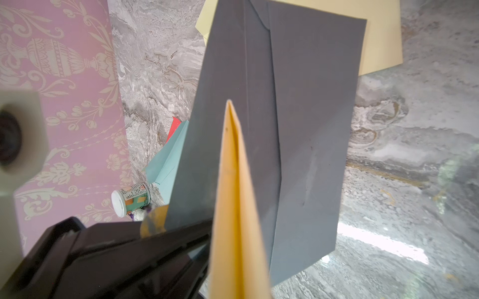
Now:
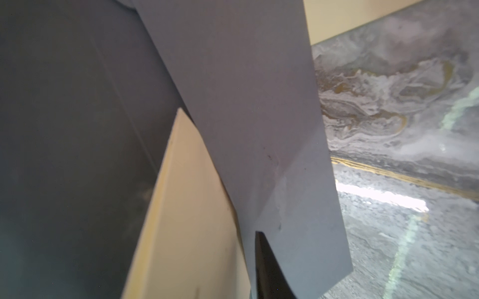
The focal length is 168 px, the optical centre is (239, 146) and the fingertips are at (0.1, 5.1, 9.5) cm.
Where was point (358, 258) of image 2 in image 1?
[349, 241]
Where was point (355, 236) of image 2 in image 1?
[347, 221]
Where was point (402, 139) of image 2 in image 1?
[375, 146]
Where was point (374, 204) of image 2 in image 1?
[359, 193]
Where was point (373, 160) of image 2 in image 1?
[358, 160]
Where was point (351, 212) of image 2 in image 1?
[344, 201]
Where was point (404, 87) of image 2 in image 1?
[374, 114]
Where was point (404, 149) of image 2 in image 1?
[376, 153]
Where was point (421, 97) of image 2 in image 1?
[384, 121]
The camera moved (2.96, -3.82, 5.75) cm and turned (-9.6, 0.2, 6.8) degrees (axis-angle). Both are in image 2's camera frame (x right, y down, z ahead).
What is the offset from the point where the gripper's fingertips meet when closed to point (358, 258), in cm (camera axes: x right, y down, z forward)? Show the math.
In image 1: (349, 241)
Lens distortion: small
Without the rotation = (349, 241) rotated by (9.6, -0.2, -6.8) degrees = (349, 194)
Parallax in y = 194 - 258 = -64 px
Pixels from centre = 194 - 146 = 48 px
Depth = (focal length * move down - pixels from centre * move ahead) / parallax = (168 * (-3.82) - 48 * 5.75) / (-64) = (-641.76 - 276) / (-64) = -917.76 / (-64) = 14.3 cm
Right of the camera ≈ 10.2 cm
Down from the camera ≈ 8.9 cm
Offset = (right, down, depth) - fingertips = (10.2, 8.9, 14.3) - (0.1, 5.1, 9.5) = (10.1, 3.8, 4.8) cm
Would the fingertips close on that exact spot? no
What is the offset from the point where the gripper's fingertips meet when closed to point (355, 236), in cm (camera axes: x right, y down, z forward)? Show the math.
In image 1: (347, 221)
Lens distortion: small
Without the rotation = (347, 221) rotated by (9.6, -0.2, -6.8) degrees = (347, 177)
Parallax in y = 177 - 236 = -59 px
Pixels from centre = 177 - 146 = 31 px
Depth = (focal length * move down - pixels from centre * move ahead) / parallax = (168 * (-3.82) - 31 * 5.75) / (-59) = (-641.76 - 178.25) / (-59) = -820.01 / (-59) = 13.9 cm
Right of the camera ≈ 9.6 cm
Down from the camera ≈ 7.0 cm
Offset = (right, down, depth) - fingertips = (9.6, 7.0, 13.9) - (0.1, 5.1, 9.5) = (9.5, 1.9, 4.4) cm
Would the fingertips close on that exact spot? no
